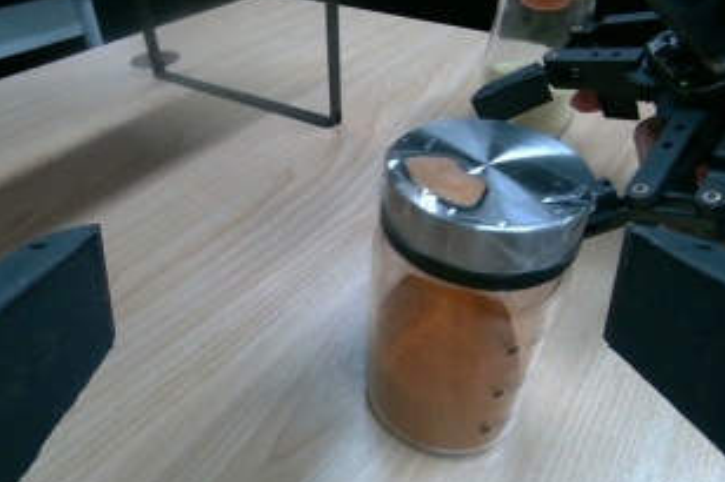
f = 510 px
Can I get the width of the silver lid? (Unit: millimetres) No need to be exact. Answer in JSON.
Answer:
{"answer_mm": 52}
